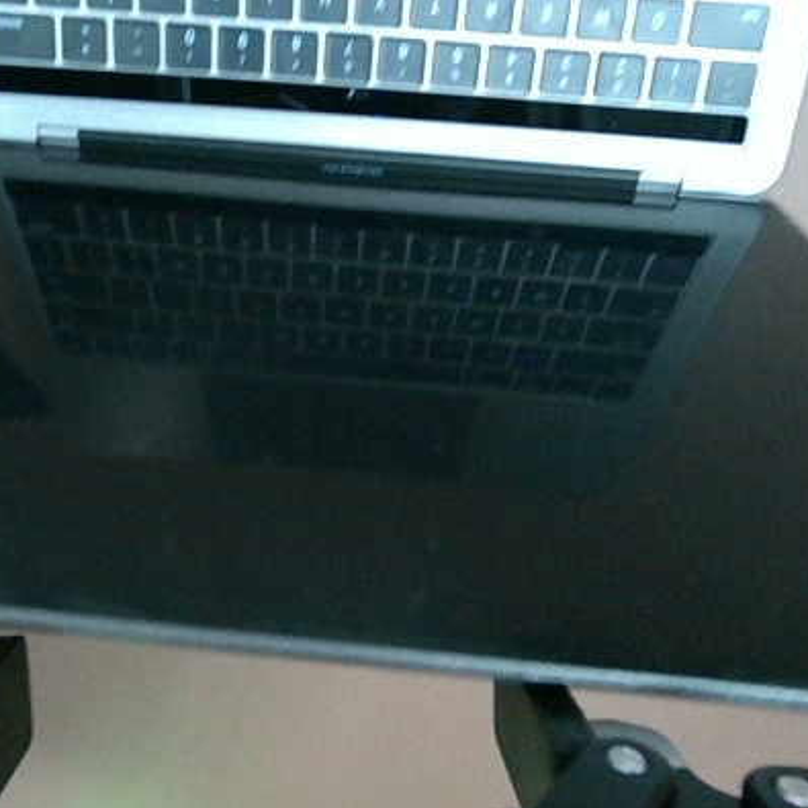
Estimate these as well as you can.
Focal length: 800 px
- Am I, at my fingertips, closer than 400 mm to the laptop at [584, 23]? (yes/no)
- Yes.
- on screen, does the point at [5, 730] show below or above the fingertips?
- Below.
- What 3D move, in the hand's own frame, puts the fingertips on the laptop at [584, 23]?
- 101 mm to the right, 163 mm up, 118 mm forward.
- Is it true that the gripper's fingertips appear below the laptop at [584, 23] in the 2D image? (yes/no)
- Yes.
